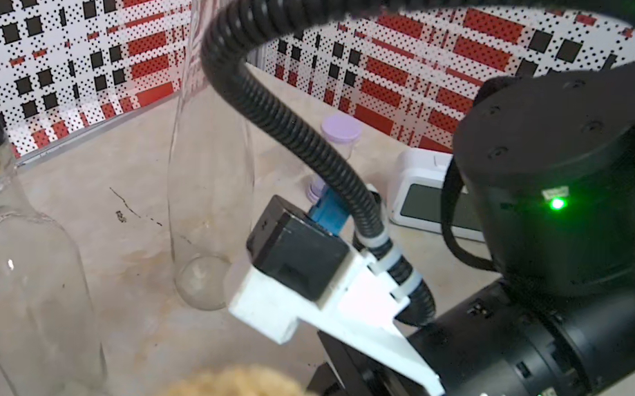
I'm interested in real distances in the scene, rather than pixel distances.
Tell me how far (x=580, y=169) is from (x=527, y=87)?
5.1 centimetres

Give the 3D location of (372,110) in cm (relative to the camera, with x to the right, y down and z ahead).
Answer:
(7.7, -12.9, 77.8)

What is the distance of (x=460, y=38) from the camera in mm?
653

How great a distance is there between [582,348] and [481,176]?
0.255ft

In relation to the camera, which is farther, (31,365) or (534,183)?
(31,365)

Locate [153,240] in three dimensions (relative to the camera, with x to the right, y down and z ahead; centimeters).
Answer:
(-18.5, 4.5, 49.4)

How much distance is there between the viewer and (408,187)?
0.54m

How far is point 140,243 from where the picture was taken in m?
0.49

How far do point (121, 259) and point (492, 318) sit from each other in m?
0.38

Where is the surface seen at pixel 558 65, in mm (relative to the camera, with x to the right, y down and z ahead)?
(264, -141, 608)

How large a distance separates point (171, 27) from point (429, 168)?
17.23 inches

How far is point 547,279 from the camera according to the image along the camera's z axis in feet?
0.65

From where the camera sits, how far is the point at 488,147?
0.621 feet

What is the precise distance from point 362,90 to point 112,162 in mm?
405

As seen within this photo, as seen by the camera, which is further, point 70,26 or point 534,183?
point 70,26

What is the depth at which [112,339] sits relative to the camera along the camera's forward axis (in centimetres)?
40.2

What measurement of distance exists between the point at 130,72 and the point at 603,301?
650 mm

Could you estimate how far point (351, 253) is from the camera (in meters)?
0.18

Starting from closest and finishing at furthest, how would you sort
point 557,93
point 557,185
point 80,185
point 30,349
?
point 557,185 → point 557,93 → point 30,349 → point 80,185

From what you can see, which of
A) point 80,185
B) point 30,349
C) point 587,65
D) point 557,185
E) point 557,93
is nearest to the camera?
point 557,185

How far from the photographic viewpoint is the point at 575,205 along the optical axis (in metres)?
0.17

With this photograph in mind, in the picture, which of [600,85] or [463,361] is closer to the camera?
[600,85]

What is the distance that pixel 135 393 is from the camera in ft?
1.22
